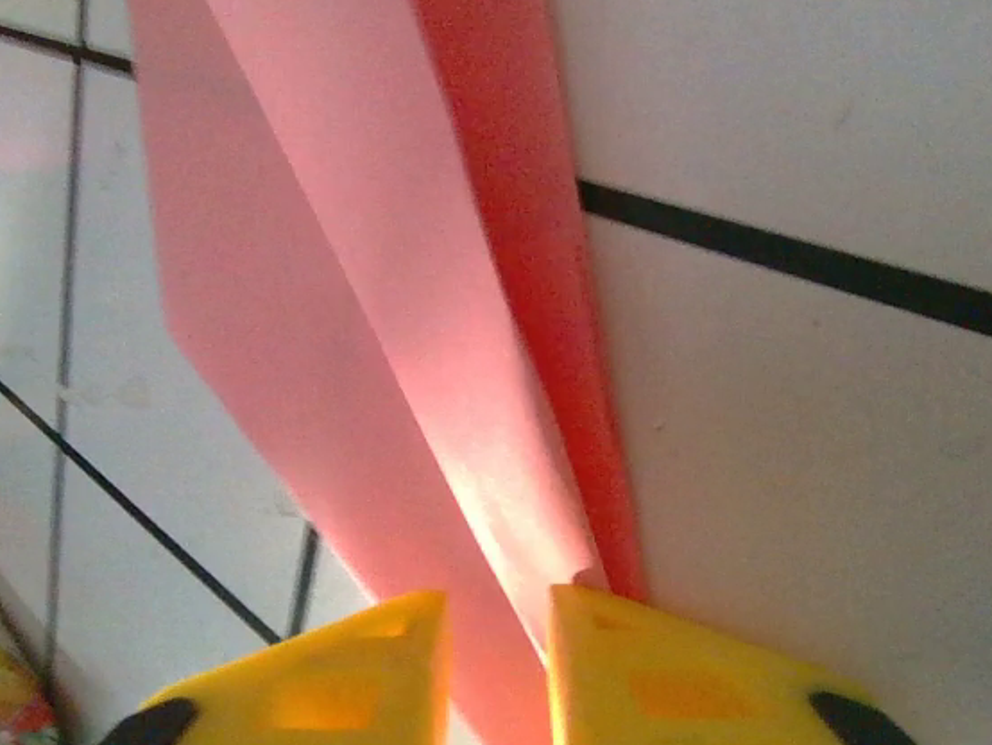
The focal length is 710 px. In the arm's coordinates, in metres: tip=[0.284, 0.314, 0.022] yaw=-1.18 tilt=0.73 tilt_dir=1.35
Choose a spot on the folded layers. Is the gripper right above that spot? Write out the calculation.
Folded layers: at (357, 285)
Spot straight below the gripper: (533, 602)
Gap right in the picture: about -0.032 m
Gap up in the picture: about 0.047 m
Picture right, in the arm's axes = (cos(yaw), sin(yaw)) = (cos(-1.18), sin(-1.18)) = (0.381, -0.925)
Picture up, in the arm's axes = (-sin(yaw), cos(yaw)) = (0.925, 0.381)
Move = gap right * picture right + gap up * picture up = -0.032 * (0.381, -0.925) + 0.047 * (0.925, 0.381) = (0.031, 0.048) m
New position = tip + move = (0.284, 0.314) + (0.031, 0.048) = (0.315, 0.362) m
Length of the move = sqrt(0.031^2 + 0.048^2) = 0.057 m
Lined up (within 0.02 m)? 0.057 >= 0.02, so no
